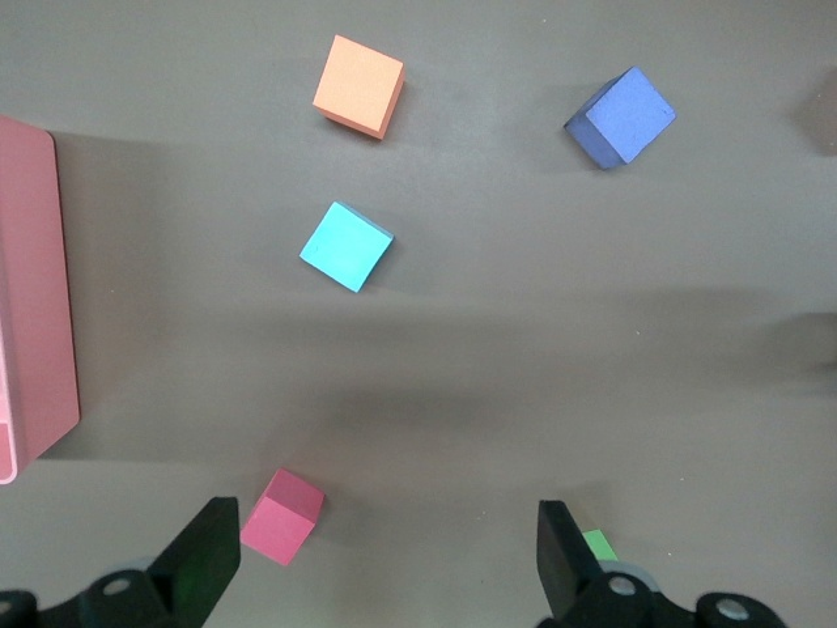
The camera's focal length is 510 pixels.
Q1. If the box drawn around the cube @ (361, 81) is expanded until it covers the blue block @ (625, 114) too, which vertical edge of the box stays where it was, the right or left one?
A1. Left

Q2. If I poke the left side of the cube @ (361, 81), as seen in the image, does it move closer to the blue block @ (625, 114)?
A2. Yes

